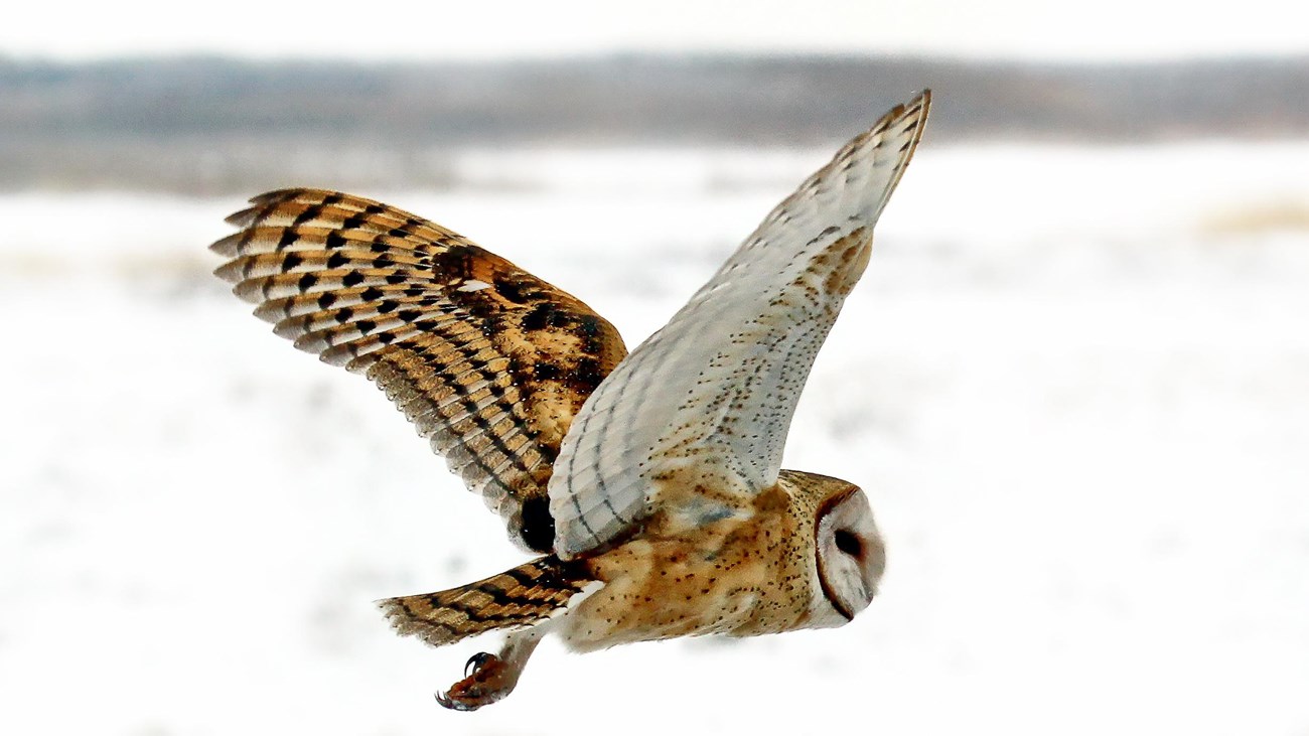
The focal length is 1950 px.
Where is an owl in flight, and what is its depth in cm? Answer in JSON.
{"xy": [598, 415], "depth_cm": 127.7}
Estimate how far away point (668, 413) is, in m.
1.265
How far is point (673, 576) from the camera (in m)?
1.358
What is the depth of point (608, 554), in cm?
136.1
